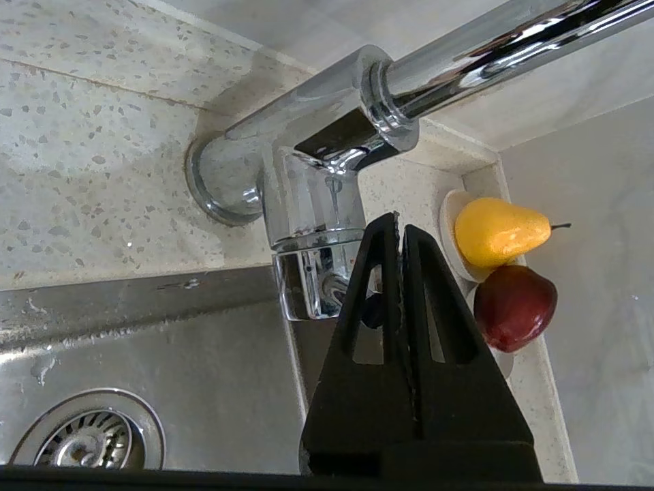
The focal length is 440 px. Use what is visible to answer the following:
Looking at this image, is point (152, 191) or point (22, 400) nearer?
point (152, 191)

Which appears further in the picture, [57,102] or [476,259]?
[476,259]

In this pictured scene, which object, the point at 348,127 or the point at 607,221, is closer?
the point at 348,127

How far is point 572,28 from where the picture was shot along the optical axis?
0.15m

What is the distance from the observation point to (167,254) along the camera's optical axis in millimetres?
214

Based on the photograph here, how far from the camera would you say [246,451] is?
480 mm

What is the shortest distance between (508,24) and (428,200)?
0.32m

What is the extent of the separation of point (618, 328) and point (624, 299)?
0.107 feet

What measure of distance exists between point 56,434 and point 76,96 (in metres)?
0.29

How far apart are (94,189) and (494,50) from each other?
0.566 ft

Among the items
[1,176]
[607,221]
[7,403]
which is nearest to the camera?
[1,176]

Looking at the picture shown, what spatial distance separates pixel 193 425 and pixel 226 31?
1.225 feet

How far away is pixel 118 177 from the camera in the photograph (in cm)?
20.4

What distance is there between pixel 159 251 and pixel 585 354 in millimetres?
482

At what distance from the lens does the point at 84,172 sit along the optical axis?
0.19 m

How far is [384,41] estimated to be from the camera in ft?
0.82

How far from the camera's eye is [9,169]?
171 mm

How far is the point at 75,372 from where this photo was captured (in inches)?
14.93

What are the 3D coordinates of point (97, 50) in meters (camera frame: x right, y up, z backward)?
(-0.096, 0.082, -0.192)

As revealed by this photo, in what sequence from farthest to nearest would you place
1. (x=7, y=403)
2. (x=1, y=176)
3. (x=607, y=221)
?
(x=607, y=221) > (x=7, y=403) > (x=1, y=176)

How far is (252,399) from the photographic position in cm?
49.8

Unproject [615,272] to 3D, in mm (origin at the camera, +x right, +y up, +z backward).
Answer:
(319, -30, -469)

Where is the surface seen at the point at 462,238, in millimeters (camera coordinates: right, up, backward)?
(150, 8, -481)
